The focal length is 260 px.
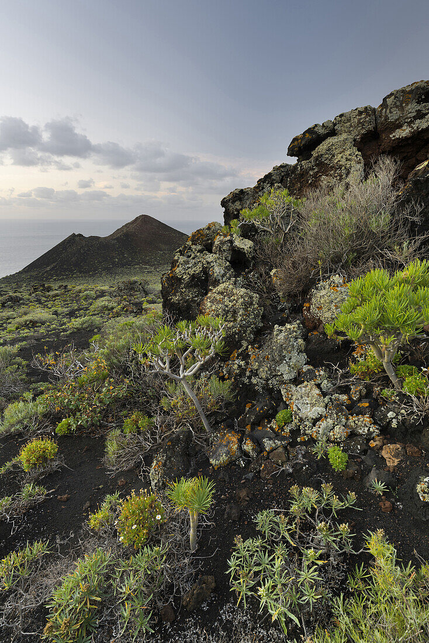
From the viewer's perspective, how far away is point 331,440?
3.38 metres

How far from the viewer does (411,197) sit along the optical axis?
492 centimetres

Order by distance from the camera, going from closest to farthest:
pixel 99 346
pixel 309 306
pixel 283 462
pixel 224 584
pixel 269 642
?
1. pixel 269 642
2. pixel 224 584
3. pixel 283 462
4. pixel 309 306
5. pixel 99 346

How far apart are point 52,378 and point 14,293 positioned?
62.1 feet

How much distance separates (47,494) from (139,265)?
3153 cm

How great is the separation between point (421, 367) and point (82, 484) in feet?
18.1

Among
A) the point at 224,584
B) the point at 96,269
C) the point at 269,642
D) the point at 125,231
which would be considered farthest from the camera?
the point at 125,231

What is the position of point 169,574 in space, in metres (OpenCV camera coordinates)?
(-0.47, 2.64, 2.69)

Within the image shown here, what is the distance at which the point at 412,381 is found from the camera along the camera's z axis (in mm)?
3137

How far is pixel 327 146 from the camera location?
7613mm

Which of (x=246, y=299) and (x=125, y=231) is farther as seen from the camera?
(x=125, y=231)

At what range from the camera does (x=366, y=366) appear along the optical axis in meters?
3.73

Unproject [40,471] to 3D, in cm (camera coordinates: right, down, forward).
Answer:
(-308, 265, 456)

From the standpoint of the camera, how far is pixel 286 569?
8.05 feet

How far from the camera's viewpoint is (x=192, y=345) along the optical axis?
3654mm

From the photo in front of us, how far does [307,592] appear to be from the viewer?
2197 millimetres

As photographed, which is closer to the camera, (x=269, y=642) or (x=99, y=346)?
(x=269, y=642)

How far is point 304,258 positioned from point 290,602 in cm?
493

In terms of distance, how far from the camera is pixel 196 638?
2.28m

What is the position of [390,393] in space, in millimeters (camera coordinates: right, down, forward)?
(2279, 929, 3348)

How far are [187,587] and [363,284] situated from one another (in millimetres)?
3701

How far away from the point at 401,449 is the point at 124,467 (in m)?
4.13

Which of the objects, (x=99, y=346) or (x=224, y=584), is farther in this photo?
(x=99, y=346)
